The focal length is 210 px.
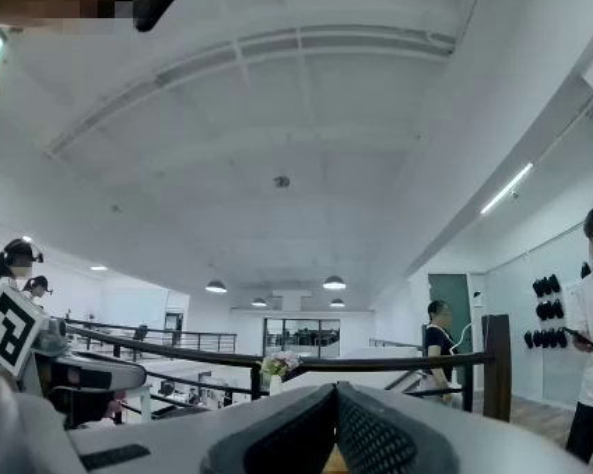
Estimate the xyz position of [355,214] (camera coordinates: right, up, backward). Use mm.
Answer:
(1114, 449, -3952)

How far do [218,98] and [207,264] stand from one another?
507.8 cm

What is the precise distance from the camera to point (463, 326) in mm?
2841

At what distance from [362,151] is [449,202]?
1506 millimetres

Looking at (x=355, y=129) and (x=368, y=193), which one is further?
(x=368, y=193)

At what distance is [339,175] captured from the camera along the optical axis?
3.195 m

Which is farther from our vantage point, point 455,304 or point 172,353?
point 455,304

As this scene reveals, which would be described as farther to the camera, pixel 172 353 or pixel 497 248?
pixel 497 248

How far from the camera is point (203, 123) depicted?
2.676 metres

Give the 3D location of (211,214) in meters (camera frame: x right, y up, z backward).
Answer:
(-1.713, 0.478, -4.336)

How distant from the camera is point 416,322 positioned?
3.067 meters

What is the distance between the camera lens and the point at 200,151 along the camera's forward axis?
3062 mm

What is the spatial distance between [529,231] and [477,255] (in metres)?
1.360

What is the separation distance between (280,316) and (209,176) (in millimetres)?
5148

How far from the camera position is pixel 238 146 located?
2.962m

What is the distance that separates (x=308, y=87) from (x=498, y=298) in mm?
4325

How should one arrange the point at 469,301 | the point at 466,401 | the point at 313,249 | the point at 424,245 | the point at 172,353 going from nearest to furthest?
the point at 466,401 < the point at 172,353 < the point at 424,245 < the point at 469,301 < the point at 313,249

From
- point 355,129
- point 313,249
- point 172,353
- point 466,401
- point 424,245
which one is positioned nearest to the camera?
point 466,401

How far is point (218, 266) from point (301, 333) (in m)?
3.466

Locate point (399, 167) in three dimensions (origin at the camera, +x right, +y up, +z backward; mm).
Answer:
(1444, 1071, -2842)

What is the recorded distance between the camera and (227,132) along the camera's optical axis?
278.0 cm

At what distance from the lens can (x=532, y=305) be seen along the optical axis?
178.6 centimetres

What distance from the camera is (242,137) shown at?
284.4cm
